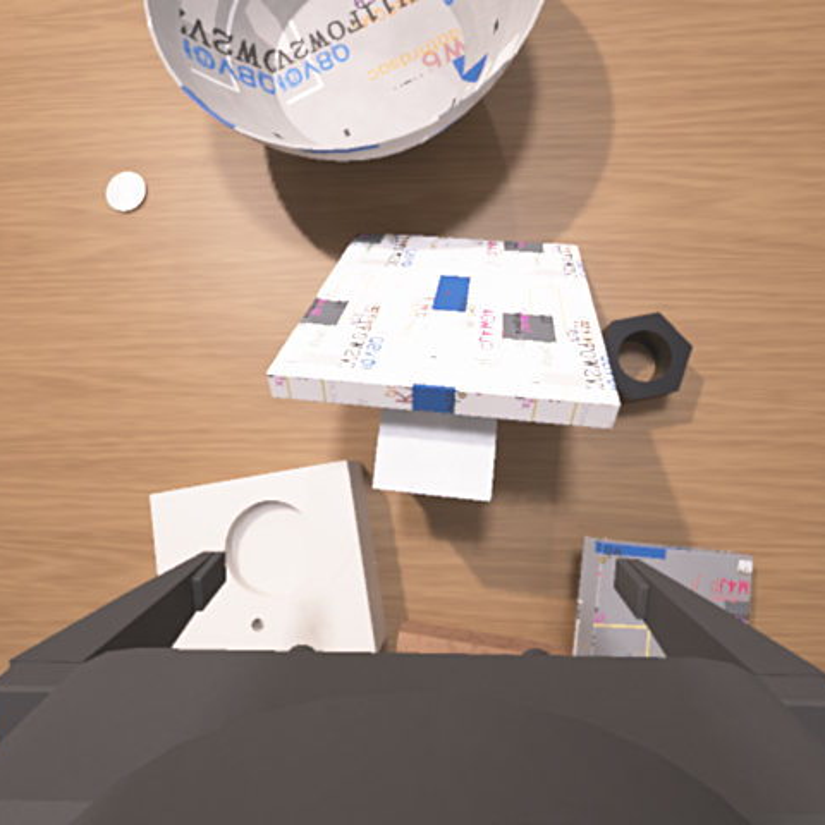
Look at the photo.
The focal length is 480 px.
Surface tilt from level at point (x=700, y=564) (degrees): 22 deg
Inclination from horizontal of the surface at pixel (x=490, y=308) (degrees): 44 deg
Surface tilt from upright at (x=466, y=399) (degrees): 45 deg
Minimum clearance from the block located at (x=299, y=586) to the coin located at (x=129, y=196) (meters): 0.17 m
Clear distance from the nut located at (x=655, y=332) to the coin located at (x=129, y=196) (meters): 0.27 m
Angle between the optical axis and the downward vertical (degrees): 9 deg
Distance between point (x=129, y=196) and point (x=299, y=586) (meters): 0.24 m
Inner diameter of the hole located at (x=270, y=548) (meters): 0.04 m
